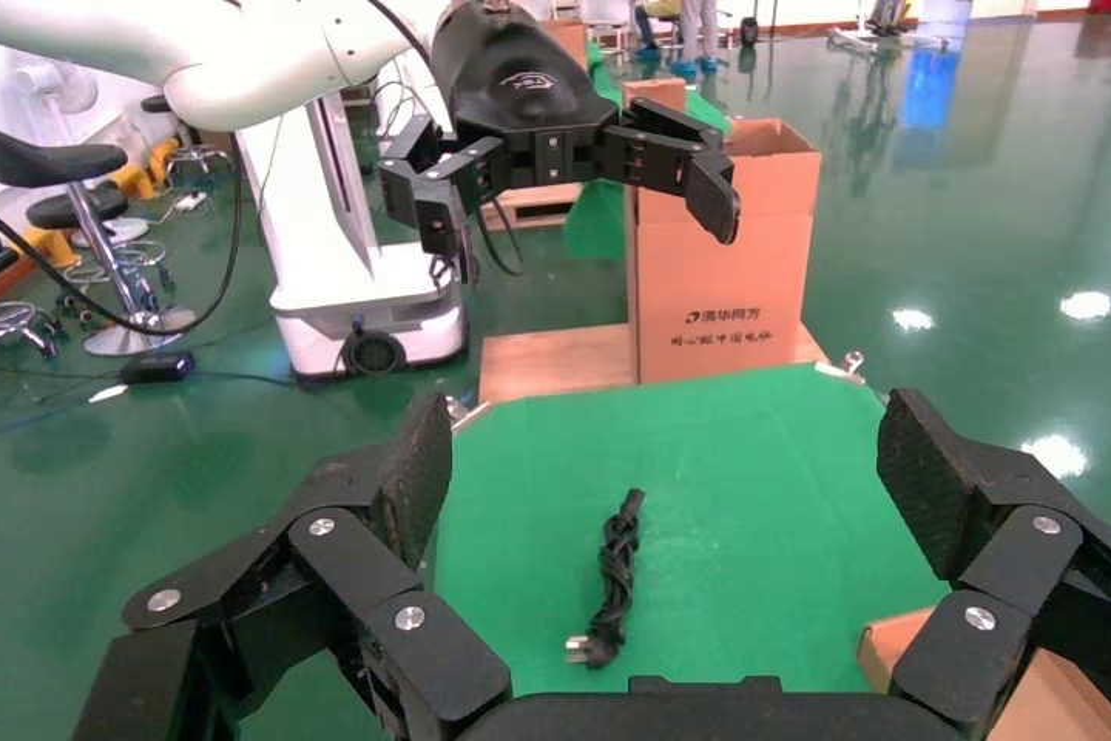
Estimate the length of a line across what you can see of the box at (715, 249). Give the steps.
True size: about 35.5 cm
Endpoints: (628, 252), (807, 247)
Size in pixels = sqrt((807 - 628)^2 + (252 - 247)^2) = 179 px
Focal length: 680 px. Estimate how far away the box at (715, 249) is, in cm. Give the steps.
Depth = focal length * true size / size in pixels = 680 * 35.5 / 179 = 134.9 cm
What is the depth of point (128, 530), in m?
1.488
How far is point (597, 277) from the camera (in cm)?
234.8
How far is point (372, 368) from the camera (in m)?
1.911
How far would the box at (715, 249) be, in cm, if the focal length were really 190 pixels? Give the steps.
Depth = focal length * true size / size in pixels = 190 * 35.5 / 179 = 37.7 cm
